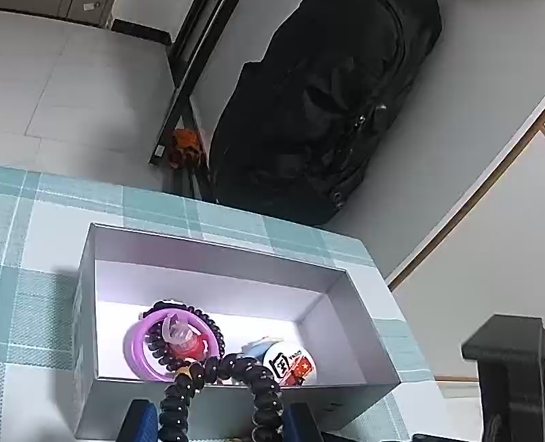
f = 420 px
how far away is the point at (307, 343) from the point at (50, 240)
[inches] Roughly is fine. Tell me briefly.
My estimate is 8 inches.

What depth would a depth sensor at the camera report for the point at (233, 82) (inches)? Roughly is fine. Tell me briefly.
I'd estimate 47 inches.

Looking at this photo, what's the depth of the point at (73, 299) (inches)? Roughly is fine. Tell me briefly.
9 inches.

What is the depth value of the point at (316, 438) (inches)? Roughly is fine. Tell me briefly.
Close to 4 inches.

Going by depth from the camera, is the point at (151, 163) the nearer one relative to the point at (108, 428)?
no

